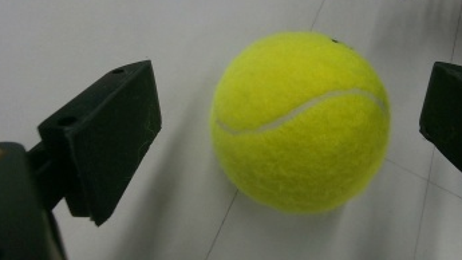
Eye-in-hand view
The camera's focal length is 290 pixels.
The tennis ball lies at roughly 8.1 cm from the camera.
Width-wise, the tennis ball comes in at 5.8 cm.
